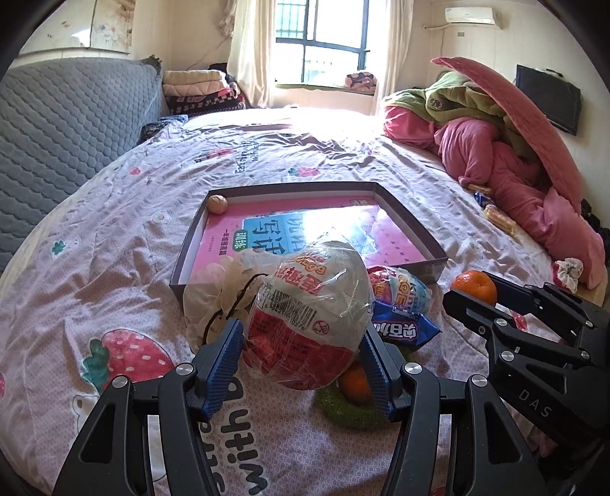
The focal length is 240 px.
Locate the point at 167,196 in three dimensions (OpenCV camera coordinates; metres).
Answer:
(-0.258, -0.127, 0.391)

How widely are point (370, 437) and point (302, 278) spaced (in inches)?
5.57

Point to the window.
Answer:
[324, 42]

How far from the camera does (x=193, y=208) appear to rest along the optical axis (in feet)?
1.215

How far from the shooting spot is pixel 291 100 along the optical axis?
234.5 centimetres

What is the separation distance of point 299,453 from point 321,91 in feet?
10.243

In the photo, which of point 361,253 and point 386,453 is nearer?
point 386,453

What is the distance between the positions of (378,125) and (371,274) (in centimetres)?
111.7

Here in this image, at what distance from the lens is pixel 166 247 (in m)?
0.291

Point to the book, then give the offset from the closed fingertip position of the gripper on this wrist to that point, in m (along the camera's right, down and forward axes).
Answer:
(305, 233), offset (0.006, -0.073, 0.188)

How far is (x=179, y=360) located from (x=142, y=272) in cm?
15.3

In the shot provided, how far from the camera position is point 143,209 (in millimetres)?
351

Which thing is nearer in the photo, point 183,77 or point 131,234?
point 131,234

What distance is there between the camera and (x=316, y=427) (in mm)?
145

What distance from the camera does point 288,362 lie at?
9.0 cm

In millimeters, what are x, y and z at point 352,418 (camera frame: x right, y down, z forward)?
(36, 112, 140)

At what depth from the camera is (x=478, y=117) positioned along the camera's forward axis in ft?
1.754

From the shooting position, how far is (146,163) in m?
0.533

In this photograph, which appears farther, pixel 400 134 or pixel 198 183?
pixel 400 134
